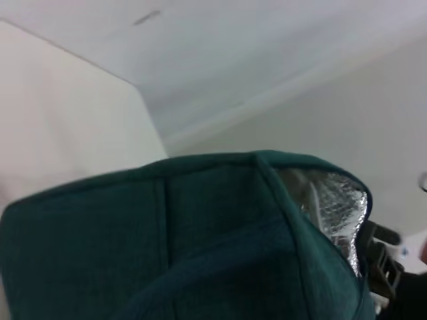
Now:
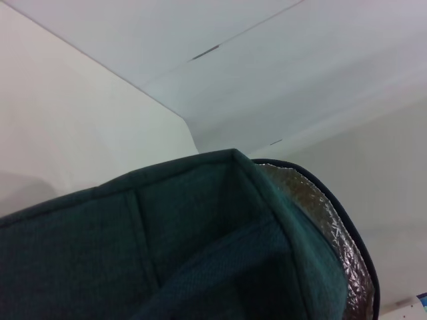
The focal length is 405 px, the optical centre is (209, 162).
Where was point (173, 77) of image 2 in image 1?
[116, 45]
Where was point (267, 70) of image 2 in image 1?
[218, 35]
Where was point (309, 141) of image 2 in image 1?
[268, 104]
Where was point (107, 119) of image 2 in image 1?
[41, 94]
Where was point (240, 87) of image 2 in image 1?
[191, 53]
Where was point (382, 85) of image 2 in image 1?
[337, 47]
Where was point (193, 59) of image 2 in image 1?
[135, 25]
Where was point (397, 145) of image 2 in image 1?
[354, 106]
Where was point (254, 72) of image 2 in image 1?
[204, 38]
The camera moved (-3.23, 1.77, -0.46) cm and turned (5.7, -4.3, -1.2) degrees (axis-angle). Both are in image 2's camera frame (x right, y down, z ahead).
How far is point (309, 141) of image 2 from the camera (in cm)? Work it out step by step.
Same point in image 1: (268, 104)
Lens distortion: small
Corrected for the turn = (268, 104) rotated by (-5.7, 4.3, 1.2) degrees = (300, 146)
Shift in x = 300 - 309 = -9 px, too small to triangulate
Depth by eye: about 140.2 cm
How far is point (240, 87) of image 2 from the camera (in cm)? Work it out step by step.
Same point in image 1: (191, 53)
Lens distortion: small
Corrected for the turn = (191, 53) rotated by (-5.7, 4.3, 1.2) degrees = (223, 95)
Shift in x = 223 - 240 = -17 px
Pixels from centre = 223 - 209 = 14 px
Depth = (focal length * move right - pixels from centre * move ahead) / shift = (405 * (-3.23) - 14 * (-0.46)) / (-17) = (-1308.15 - (-6.44)) / (-17) = -1301.71 / (-17) = 76.6 cm
